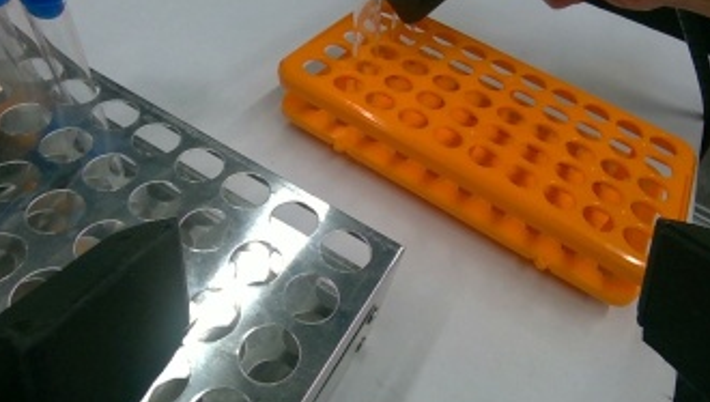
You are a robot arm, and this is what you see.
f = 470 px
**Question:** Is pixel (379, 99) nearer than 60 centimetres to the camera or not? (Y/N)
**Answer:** Y

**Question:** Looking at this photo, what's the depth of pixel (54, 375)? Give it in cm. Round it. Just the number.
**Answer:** 6

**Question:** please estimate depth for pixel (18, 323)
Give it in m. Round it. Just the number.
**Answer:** 0.06

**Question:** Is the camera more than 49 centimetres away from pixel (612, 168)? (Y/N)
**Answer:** N

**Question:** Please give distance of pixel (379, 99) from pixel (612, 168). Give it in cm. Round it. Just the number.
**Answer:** 14

